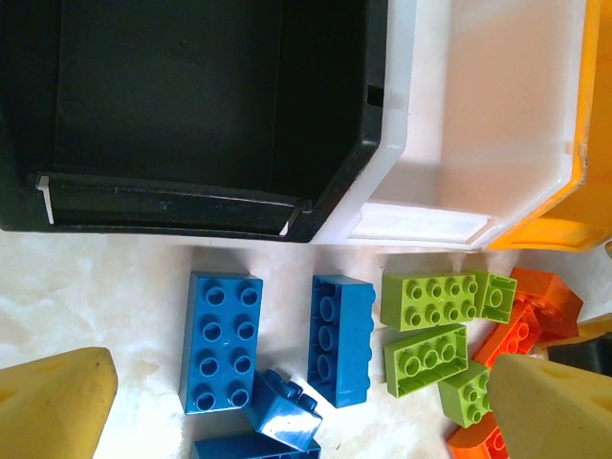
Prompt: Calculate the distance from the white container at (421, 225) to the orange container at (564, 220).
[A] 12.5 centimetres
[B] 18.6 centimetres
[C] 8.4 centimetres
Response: A

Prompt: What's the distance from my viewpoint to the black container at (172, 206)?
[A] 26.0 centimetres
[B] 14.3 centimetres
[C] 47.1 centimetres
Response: B

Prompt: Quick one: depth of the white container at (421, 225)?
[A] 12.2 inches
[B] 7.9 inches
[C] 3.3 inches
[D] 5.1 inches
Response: B

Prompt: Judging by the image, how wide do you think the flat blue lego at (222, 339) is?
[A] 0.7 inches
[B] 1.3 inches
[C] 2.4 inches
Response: B

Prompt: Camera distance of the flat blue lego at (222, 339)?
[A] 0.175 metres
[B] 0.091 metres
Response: A

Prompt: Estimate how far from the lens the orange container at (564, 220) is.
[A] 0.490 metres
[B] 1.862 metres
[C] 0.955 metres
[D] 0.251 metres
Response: D

